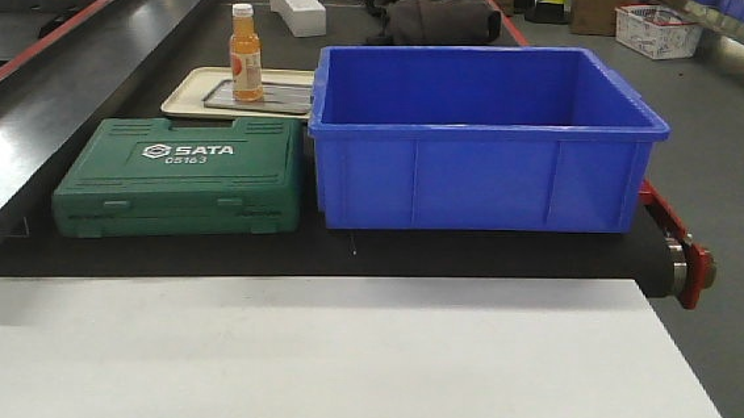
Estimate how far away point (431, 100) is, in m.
1.194
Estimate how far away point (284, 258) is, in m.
0.923
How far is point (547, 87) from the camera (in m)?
1.178
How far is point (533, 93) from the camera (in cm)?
117.3
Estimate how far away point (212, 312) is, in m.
0.854
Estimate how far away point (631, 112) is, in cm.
94.1
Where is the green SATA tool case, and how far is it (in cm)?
(121, 178), 94.5 cm
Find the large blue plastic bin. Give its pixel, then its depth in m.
(422, 139), 0.864 m
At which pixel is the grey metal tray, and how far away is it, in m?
(295, 99), 1.384 m
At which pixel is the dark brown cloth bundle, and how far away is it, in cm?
(430, 19), 157.3 cm
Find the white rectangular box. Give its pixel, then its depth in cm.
(304, 16), 176.6 cm
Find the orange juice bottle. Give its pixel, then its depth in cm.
(245, 54), 132.2 cm
